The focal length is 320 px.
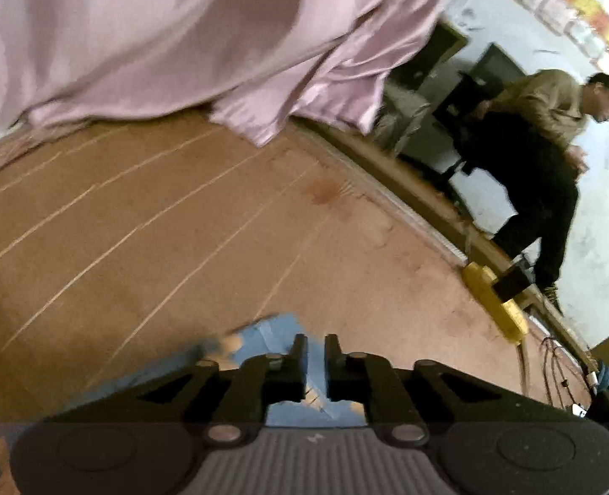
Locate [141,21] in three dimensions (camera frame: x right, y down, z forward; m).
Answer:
(-0.172, -0.236, 0.223)

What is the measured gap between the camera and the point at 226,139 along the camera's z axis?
384 mm

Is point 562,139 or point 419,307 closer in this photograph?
point 419,307

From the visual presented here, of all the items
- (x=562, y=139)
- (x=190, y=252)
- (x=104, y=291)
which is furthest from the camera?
(x=562, y=139)

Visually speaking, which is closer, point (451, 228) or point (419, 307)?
point (419, 307)

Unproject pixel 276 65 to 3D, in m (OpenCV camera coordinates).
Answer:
(-0.035, -0.218, 0.324)

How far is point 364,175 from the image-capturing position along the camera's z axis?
512mm

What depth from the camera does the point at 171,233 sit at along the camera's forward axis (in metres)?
0.248

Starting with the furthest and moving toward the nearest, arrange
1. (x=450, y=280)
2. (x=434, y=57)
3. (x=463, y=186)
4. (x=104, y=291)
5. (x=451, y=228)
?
1. (x=463, y=186)
2. (x=434, y=57)
3. (x=451, y=228)
4. (x=450, y=280)
5. (x=104, y=291)

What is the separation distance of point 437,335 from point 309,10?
0.391 m

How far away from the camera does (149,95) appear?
30.3cm

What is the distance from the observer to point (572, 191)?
2.760 feet

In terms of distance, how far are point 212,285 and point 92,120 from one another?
25.4 centimetres

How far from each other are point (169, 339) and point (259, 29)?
0.307 m

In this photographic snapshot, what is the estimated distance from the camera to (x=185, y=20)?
0.818ft

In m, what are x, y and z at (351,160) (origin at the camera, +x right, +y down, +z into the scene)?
(0.079, -0.148, 0.511)

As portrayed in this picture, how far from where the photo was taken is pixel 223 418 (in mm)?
61

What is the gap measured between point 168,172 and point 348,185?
26.7 cm

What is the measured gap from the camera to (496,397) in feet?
0.198

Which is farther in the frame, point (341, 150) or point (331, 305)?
point (341, 150)

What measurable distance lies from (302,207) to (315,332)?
0.161 metres

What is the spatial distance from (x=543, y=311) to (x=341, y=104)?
60.9 centimetres

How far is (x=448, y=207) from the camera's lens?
51.8cm
